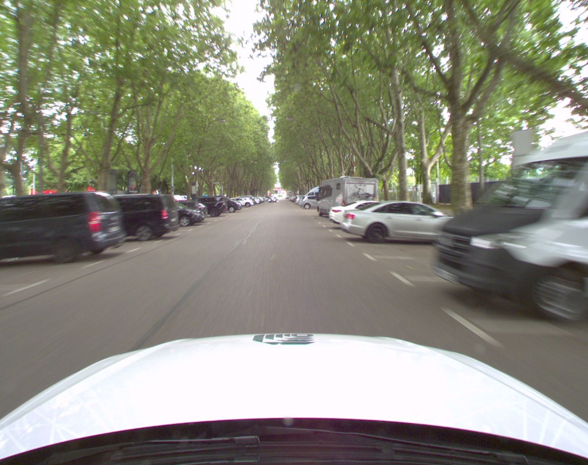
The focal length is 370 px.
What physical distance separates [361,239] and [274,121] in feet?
132

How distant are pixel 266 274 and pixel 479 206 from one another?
3.94 m

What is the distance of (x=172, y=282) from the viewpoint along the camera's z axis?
274 inches

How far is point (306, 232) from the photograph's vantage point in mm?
16249

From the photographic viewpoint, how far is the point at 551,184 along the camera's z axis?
645cm

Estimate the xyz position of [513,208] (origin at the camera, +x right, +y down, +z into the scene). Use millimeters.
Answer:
(2942, -334, 5107)

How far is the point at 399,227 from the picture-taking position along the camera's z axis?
12515 millimetres

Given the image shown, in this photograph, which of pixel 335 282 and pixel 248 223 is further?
pixel 248 223

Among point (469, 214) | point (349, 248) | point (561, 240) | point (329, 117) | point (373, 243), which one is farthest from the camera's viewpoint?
point (329, 117)

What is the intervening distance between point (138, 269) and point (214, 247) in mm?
3505

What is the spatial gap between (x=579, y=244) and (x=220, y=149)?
151ft

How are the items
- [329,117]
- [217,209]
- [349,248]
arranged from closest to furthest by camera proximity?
[349,248] < [217,209] < [329,117]

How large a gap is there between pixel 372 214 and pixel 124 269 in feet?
25.7

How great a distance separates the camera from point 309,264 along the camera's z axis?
845 centimetres

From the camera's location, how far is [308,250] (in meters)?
10.7

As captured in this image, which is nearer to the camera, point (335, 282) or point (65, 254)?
point (335, 282)

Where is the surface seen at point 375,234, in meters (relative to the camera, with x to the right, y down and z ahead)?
(2.69, 0.03, 12.53)

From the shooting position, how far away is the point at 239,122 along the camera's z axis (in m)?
41.0

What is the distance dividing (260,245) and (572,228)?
859 centimetres

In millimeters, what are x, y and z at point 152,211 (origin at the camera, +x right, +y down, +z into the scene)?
(-5819, -850, 14783)

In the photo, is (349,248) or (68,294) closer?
(68,294)

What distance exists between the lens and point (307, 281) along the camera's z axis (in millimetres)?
6790

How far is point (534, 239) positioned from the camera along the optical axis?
4759 millimetres
